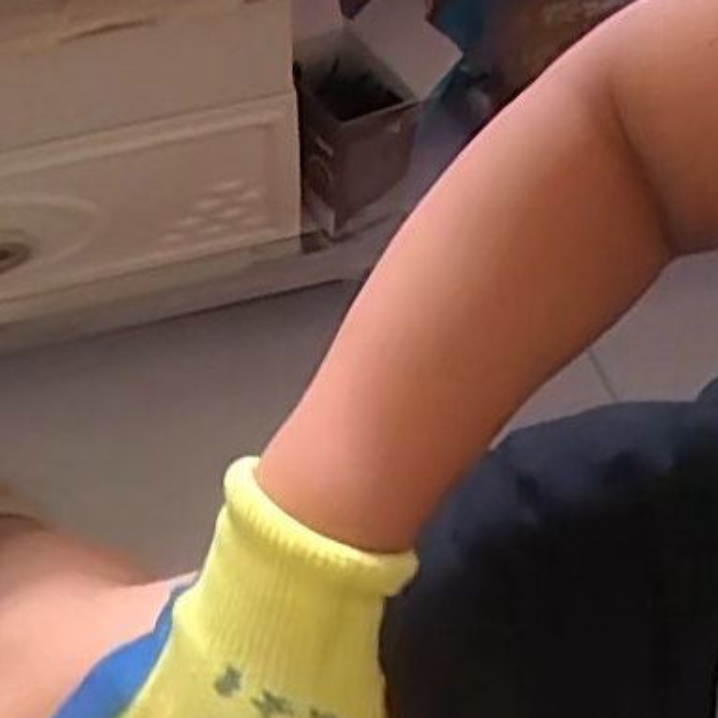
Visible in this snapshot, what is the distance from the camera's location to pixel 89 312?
35.82 inches

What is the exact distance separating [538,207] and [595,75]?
0.048m

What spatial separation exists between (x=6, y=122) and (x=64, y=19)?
110mm

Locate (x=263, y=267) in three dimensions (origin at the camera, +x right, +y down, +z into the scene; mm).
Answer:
(-85, -82, 918)

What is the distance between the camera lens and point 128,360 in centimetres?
100.3

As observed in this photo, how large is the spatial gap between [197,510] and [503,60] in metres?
0.566

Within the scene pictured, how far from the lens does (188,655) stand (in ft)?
1.200

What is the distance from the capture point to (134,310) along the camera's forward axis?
0.926 metres

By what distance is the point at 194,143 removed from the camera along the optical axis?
0.750 m

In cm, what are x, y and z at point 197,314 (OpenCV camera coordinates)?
(-15.0, -4.2, 96.0)

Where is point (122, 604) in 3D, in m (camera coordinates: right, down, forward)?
(-0.107, 0.110, 0.473)

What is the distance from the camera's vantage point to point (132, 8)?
23.80 inches

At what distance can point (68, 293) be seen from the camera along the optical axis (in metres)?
0.873

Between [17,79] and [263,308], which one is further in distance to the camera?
[263,308]

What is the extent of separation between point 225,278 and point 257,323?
88mm

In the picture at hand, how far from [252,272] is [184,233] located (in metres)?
0.090

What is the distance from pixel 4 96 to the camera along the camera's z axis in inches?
25.88

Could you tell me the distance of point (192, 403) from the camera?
106.0 cm

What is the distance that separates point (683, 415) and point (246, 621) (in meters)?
0.216
